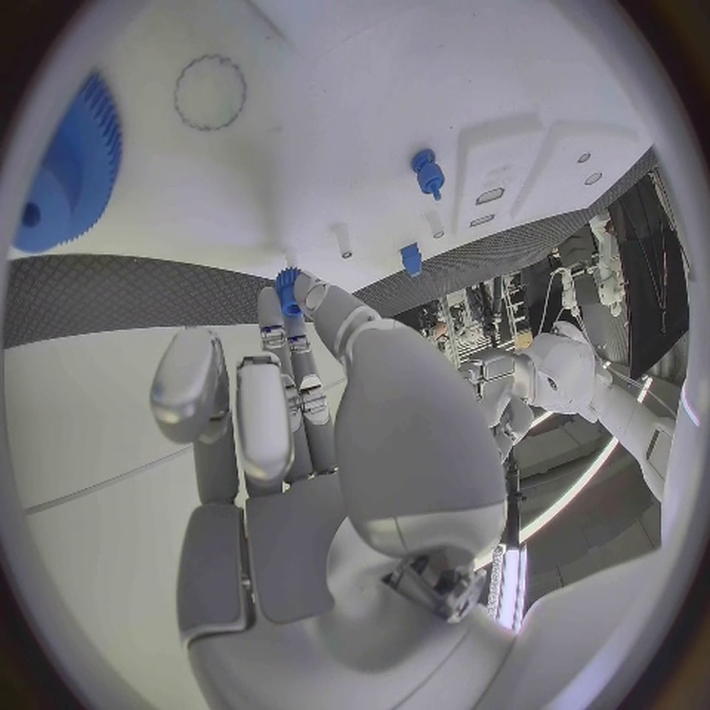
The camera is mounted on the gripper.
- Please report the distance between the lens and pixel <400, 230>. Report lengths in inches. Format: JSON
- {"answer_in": 6.2}
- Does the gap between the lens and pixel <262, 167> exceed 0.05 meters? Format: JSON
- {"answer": true}
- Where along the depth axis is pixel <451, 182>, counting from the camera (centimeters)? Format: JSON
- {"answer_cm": 10.5}
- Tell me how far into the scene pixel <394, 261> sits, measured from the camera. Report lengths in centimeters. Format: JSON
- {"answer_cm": 22.1}
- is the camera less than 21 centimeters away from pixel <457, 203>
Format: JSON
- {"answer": true}
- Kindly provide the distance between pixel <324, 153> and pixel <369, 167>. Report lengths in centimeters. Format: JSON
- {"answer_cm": 2.7}
